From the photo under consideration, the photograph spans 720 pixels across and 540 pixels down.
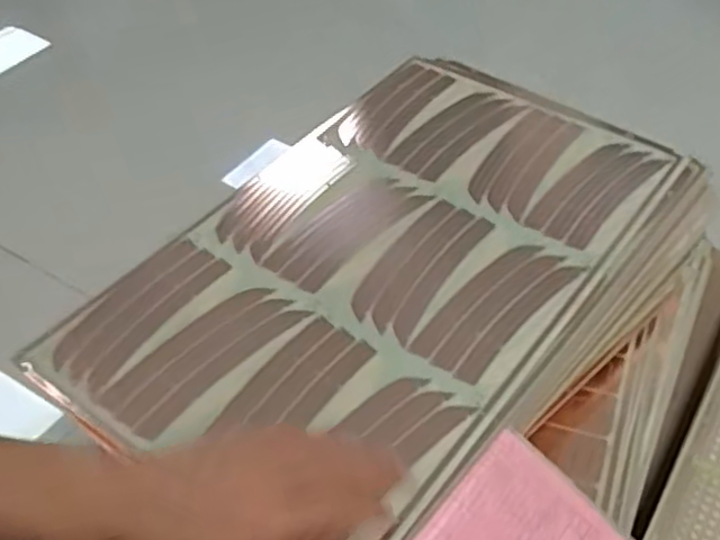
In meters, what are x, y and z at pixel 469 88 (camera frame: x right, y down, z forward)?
(0.126, -0.203, 0.801)

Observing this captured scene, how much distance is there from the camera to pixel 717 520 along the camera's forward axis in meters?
0.558

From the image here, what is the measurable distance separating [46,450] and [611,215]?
0.484 m

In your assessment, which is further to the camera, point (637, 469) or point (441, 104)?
point (441, 104)

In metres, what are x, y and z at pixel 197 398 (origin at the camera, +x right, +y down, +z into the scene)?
(-0.120, 0.098, 0.562)

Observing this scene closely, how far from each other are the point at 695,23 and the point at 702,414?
1.732 metres

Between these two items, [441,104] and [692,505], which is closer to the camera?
[692,505]

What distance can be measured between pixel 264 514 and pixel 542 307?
0.969ft

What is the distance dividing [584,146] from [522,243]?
15.3 centimetres

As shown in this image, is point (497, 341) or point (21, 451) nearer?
point (21, 451)

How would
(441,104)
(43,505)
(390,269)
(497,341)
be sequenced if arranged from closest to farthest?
(43,505)
(497,341)
(390,269)
(441,104)

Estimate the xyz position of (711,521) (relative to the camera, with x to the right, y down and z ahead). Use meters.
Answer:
(0.296, 0.212, 0.559)

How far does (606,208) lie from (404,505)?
1.116 feet

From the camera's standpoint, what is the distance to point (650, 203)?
0.648 m

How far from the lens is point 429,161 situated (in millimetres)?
722

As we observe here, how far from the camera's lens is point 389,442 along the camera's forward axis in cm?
50.8

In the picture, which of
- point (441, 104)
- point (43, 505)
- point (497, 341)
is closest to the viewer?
point (43, 505)

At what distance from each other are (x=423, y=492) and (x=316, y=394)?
118 millimetres

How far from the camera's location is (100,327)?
0.623 m

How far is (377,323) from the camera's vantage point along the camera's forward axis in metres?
0.590

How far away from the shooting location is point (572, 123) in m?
0.739

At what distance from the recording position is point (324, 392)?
0.550 m

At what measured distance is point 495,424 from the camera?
0.510 m
